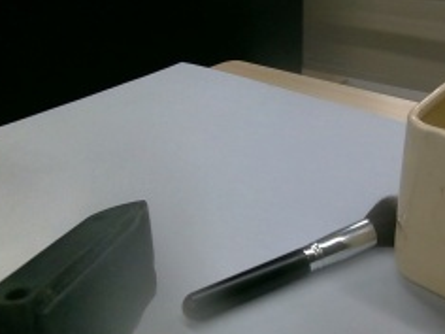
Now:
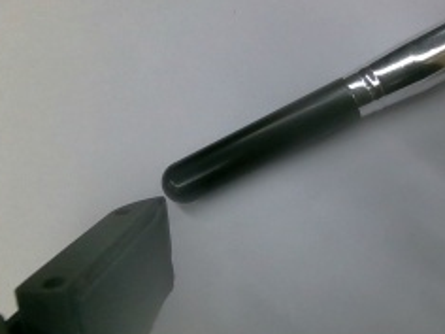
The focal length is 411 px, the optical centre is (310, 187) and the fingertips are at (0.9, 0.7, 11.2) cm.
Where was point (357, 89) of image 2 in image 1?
[309, 254]
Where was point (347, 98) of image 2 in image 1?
[304, 258]
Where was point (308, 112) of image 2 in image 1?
[280, 266]
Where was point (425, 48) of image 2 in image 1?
[344, 234]
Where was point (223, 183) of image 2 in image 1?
[221, 308]
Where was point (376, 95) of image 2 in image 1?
[319, 257]
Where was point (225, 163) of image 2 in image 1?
[226, 291]
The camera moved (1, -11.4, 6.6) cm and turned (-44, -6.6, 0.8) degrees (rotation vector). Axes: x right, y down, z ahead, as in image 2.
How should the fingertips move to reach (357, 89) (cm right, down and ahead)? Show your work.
Same point in image 1: (309, 254)
Lens distortion: small
Corrected for the turn = (309, 254) rotated by (44, 6.6, -0.8) degrees = (362, -100)
Parallax in y = -100 - 89 = -189 px
Pixels from centre = -100 - 187 = -287 px
Depth = (focal length * move down - pixels from centre * move ahead) / parallax = (411 * (-11.4) - (-287) * 6.6) / (-189) = (-4685.4 - (-1894.2)) / (-189) = -2791.2 / (-189) = 14.8 cm
Right of the camera = (x - centre x) * depth / focal length = (357 - 310) * 14.8 / 411 = 1.7 cm
Down from the camera = (y - centre y) * depth / focal length = (89 - 187) * 14.8 / 411 = -3.5 cm
Offset = (right, down, depth) - fingertips = (1.7, -3.5, 14.8) - (0.9, 0.7, 11.2) = (0.8, -4.2, 3.6) cm
Would the fingertips close on that exact spot? no
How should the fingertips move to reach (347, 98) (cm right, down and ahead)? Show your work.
Same point in image 1: (304, 258)
Lens distortion: small
Corrected for the turn = (304, 258) rotated by (44, 6.6, -0.8) degrees = (356, -94)
Parallax in y = -94 - 98 = -192 px
Pixels from centre = -94 - 187 = -281 px
Depth = (focal length * move down - pixels from centre * move ahead) / parallax = (411 * (-11.4) - (-281) * 6.6) / (-192) = (-4685.4 - (-1854.6)) / (-192) = -2830.8 / (-192) = 14.7 cm
Right of the camera = (x - centre x) * depth / focal length = (347 - 310) * 14.7 / 411 = 1.3 cm
Down from the camera = (y - centre y) * depth / focal length = (98 - 187) * 14.7 / 411 = -3.2 cm
Offset = (right, down, depth) - fingertips = (1.3, -3.2, 14.7) - (0.9, 0.7, 11.2) = (0.4, -3.9, 3.5) cm
Would the fingertips close on that exact spot? no
